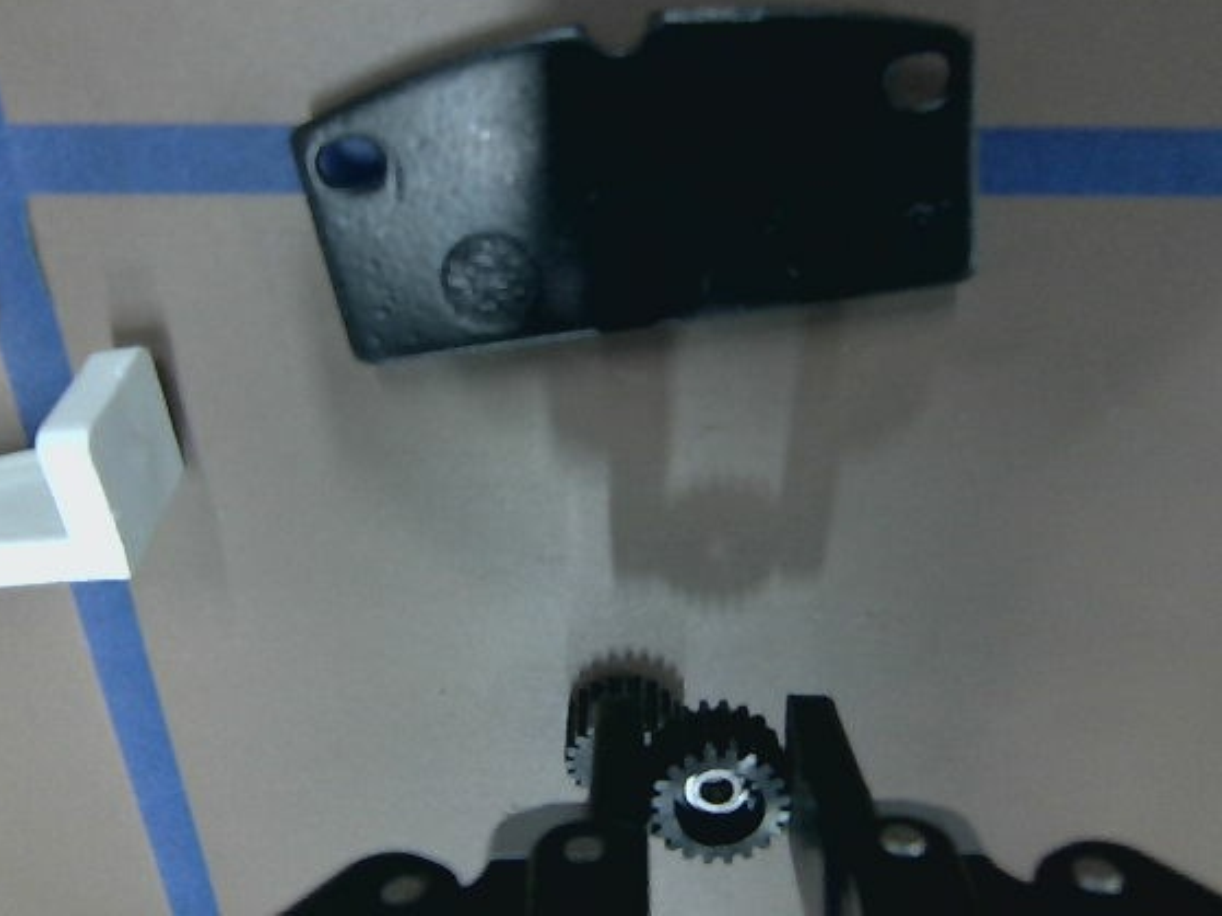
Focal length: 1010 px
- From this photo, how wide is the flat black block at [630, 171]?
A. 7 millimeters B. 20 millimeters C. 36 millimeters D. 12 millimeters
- C
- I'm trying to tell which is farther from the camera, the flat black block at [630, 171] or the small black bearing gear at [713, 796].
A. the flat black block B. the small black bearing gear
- B
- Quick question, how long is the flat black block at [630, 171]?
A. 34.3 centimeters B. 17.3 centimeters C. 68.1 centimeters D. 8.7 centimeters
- D
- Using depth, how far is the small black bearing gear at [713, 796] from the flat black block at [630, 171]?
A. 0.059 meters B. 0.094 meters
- B
